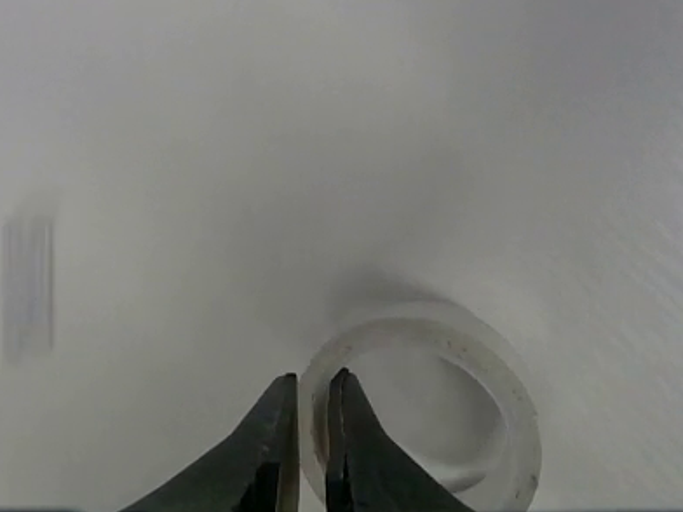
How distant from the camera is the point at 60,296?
189mm

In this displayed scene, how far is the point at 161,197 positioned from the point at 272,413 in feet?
0.27

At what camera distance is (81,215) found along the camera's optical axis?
18.5 cm

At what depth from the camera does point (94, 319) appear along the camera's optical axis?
0.612 ft

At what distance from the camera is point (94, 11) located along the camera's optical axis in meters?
0.18

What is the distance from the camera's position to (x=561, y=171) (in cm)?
15.2

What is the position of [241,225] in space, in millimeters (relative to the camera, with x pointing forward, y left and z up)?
(173, 25, 7)

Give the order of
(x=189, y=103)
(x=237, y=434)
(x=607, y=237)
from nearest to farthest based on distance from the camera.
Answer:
1. (x=237, y=434)
2. (x=607, y=237)
3. (x=189, y=103)

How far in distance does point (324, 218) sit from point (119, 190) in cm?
5.6

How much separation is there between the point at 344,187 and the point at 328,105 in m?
0.02

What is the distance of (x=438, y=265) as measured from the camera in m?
0.16

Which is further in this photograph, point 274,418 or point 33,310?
point 33,310

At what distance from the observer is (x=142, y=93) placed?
17.7cm

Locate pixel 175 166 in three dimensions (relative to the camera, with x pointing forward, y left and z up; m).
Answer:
(0.177, 0.042, 0.023)

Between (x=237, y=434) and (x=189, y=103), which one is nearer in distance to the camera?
(x=237, y=434)

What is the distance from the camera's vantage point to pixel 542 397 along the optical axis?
0.16m

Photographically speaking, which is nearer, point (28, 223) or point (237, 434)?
point (237, 434)

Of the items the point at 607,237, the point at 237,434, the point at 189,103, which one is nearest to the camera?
the point at 237,434

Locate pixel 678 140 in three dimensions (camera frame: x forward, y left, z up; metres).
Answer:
(0.146, -0.071, 0.024)

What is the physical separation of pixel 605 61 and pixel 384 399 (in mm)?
91

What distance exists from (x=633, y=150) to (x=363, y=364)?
0.255ft

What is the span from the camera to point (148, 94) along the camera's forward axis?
177 millimetres
